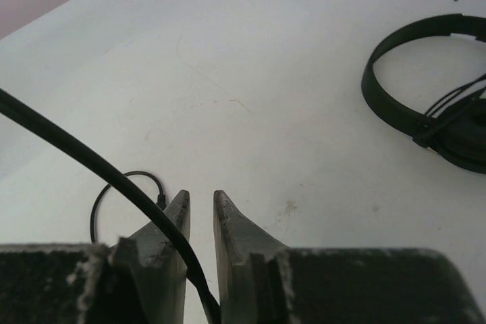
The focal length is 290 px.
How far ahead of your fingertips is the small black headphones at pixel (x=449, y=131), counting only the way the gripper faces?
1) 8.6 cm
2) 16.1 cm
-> 1
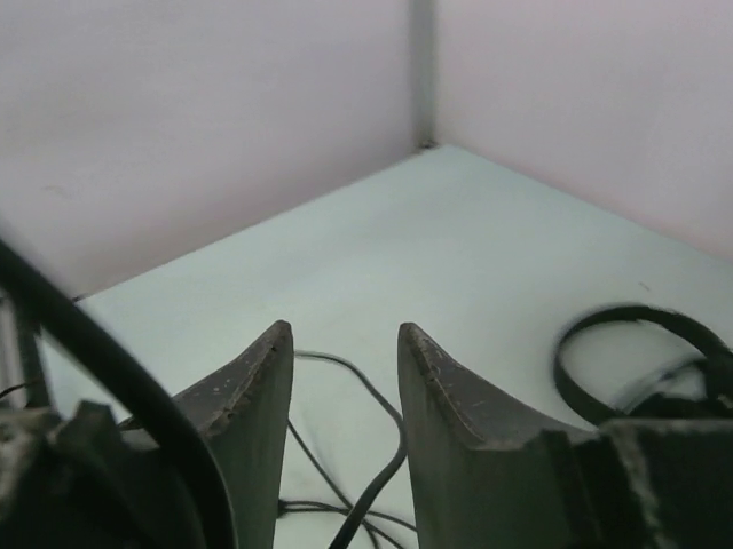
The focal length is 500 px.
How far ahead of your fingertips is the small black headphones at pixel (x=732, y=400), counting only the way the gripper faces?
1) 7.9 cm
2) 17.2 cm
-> 1
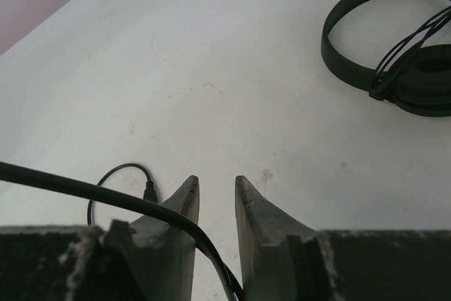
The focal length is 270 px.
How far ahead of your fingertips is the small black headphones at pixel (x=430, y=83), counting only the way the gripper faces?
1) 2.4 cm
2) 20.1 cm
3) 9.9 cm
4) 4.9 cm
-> 3
